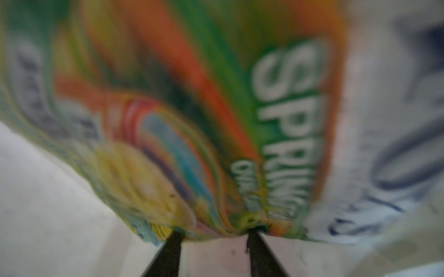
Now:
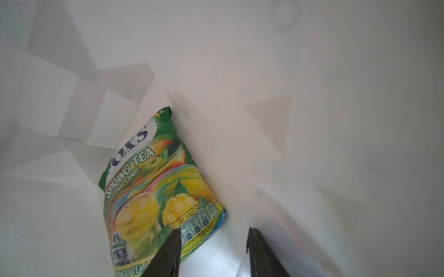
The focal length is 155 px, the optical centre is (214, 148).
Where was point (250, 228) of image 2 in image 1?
moved
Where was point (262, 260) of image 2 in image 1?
on the gripper
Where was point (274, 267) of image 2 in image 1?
on the gripper
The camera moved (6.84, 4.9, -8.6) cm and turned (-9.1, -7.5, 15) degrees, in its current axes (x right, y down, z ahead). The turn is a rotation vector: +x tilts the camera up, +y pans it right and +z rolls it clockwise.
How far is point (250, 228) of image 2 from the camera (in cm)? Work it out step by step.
In image 1: it moved, so can't triangulate
Depth by eye ≈ 9.0 cm
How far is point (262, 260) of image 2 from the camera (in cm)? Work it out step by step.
In image 1: it moves with the camera, so can't triangulate
Depth by eye ≈ 6.8 cm
